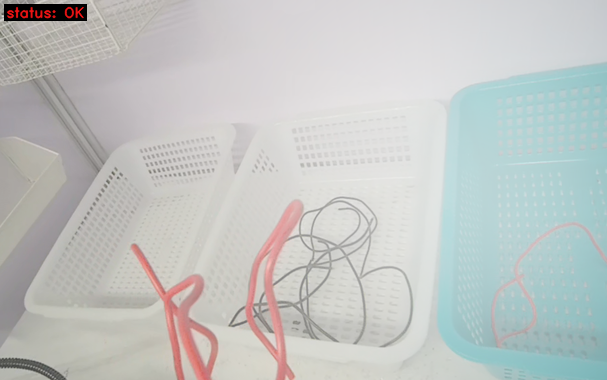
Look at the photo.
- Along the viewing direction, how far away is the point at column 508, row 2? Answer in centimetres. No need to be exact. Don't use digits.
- fifty-six centimetres
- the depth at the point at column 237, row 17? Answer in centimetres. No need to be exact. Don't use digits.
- sixty-five centimetres
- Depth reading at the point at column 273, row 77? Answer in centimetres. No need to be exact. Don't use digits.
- seventy centimetres
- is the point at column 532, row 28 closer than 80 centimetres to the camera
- yes
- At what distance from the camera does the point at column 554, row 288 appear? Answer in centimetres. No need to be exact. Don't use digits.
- fifty-two centimetres
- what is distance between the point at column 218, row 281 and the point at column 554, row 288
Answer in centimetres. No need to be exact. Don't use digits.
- thirty-six centimetres
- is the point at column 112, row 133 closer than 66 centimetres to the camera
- no
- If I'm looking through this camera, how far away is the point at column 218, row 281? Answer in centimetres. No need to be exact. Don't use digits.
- fifty-five centimetres
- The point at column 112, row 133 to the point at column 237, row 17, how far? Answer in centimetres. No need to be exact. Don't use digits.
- forty-one centimetres
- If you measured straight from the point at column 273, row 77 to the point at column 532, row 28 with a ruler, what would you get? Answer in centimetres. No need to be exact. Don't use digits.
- thirty-three centimetres
